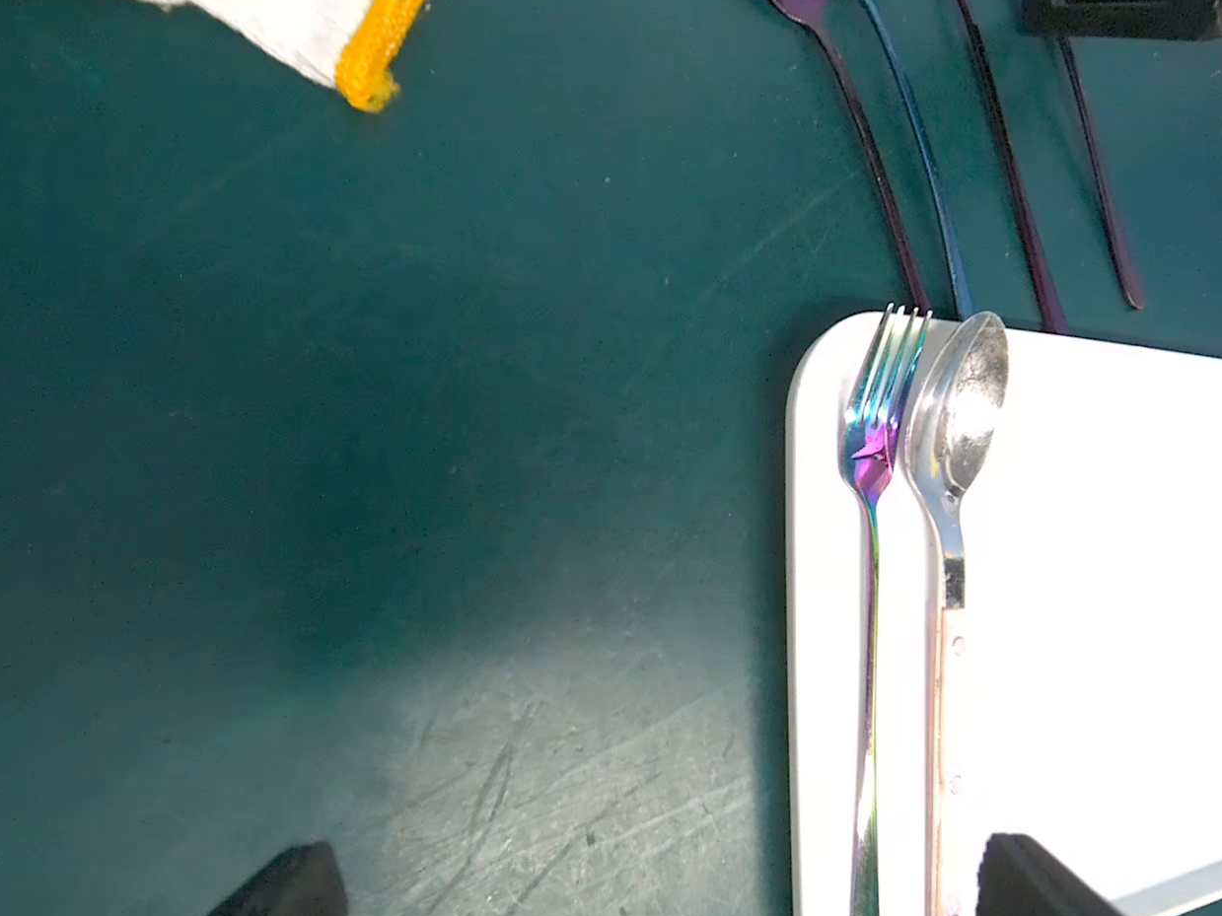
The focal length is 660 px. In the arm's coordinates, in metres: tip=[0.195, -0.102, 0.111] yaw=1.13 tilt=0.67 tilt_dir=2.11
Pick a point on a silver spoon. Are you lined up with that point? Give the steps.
Silver spoon: at (960, 401)
Spot straight below the gripper: (523, 666)
Error right in the picture ≈ 0.142 m
Error up in the picture ≈ 0.074 m
Picture right, in the arm's axes = (cos(yaw), sin(yaw)) = (cos(1.13), sin(1.13)) = (0.427, 0.904)
Picture up, in the arm's axes = (-sin(yaw), cos(yaw)) = (-0.904, 0.427)
Move = error right · picture right + error up · picture up = 0.142 · (0.427, 0.904) + 0.074 · (-0.904, 0.427) = (-0.006, 0.160) m
Goal = tip + move = (0.195, -0.102) + (-0.006, 0.160) = (0.189, 0.058) m
Distance to move = √((-0.006)² + 0.160²) = 0.160 m
Lined up (within 0.02 m)? 0.160 ≥ 0.02, so no
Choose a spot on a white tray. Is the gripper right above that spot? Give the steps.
White tray: at (1143, 536)
Spot straight below the gripper: (523, 666)
Error right in the picture ≈ 0.267 m
Error up in the picture ≈ 0.027 m
Picture right, in the arm's axes = (cos(yaw), sin(yaw)) = (cos(1.13), sin(1.13)) = (0.427, 0.904)
Picture up, in the arm's axes = (-sin(yaw), cos(yaw)) = (-0.904, 0.427)
Move = error right · picture right + error up · picture up = 0.267 · (0.427, 0.904) + 0.027 · (-0.904, 0.427) = (0.090, 0.253) m
Goal = tip + move = (0.195, -0.102) + (0.090, 0.253) = (0.285, 0.151) m
Distance to move = √(0.090² + 0.253²) = 0.269 m
Lined up (within 0.02 m)? 0.269 ≥ 0.02, so no
